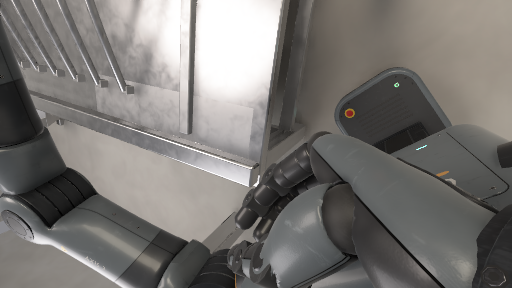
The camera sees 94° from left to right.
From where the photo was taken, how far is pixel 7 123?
0.280m

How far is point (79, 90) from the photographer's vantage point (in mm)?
1443

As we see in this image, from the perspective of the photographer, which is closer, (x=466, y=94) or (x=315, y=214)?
(x=315, y=214)

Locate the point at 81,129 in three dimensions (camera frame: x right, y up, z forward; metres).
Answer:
(-2.063, 0.171, 2.812)

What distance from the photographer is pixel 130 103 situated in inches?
49.91

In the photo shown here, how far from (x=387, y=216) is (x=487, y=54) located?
155.3 cm

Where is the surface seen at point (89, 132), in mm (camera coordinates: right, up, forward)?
(-1927, 133, 2753)

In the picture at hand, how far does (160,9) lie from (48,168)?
0.942m

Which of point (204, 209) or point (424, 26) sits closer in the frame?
point (424, 26)

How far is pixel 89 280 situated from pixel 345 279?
4.407 meters

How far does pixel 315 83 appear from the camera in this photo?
1496mm

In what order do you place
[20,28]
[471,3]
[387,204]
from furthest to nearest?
[20,28] → [471,3] → [387,204]

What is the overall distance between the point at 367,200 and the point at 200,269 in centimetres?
32.1

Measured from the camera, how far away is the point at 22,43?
1377 millimetres

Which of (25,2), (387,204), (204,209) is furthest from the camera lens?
(204,209)

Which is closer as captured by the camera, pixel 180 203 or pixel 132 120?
pixel 132 120

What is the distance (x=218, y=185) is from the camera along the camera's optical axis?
6.805 feet

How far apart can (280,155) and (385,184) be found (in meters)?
1.161

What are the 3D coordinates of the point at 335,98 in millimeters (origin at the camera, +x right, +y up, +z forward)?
(490, 280, 1466)

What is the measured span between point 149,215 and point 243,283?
2742mm

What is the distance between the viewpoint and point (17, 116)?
28.6 centimetres

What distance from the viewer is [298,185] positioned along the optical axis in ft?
0.562

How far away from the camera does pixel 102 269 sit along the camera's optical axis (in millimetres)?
308
